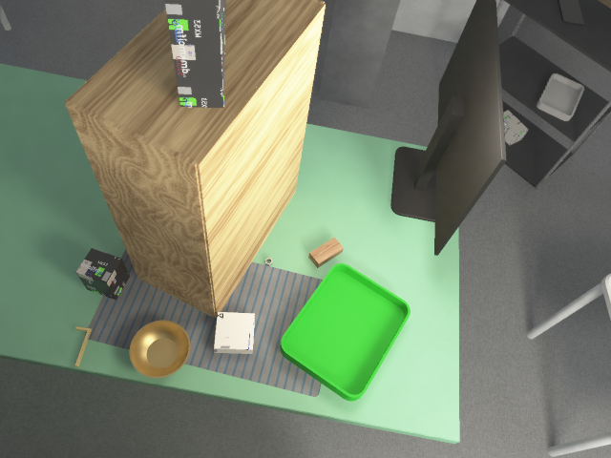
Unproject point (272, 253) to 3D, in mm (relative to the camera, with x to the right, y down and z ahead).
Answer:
(-75, 56, 1143)

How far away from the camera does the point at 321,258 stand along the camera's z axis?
1125 millimetres

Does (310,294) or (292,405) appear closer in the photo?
(292,405)

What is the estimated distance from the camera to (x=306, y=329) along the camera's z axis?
1056mm

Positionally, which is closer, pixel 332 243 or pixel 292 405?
pixel 292 405

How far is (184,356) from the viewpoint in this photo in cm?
98.3

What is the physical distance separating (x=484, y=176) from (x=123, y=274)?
0.730 meters

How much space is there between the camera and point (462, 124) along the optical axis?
41.10 inches

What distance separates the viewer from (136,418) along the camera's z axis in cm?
149.2

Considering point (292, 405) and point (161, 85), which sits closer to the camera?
point (161, 85)

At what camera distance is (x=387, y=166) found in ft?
4.295

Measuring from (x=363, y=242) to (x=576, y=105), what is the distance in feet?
4.167

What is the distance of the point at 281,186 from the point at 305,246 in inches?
6.73

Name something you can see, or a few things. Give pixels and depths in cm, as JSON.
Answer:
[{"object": "hex key", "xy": [84, 343], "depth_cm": 98.7}, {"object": "tray", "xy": [345, 331], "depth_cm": 106.3}, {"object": "block", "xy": [326, 252], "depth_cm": 113.4}, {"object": "monitor", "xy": [458, 135], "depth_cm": 105.7}]

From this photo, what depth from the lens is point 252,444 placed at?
1.491 m

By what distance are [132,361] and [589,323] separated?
5.299ft

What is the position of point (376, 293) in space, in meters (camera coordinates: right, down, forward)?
(0.159, 0.144, 1.116)

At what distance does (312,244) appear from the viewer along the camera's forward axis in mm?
1166
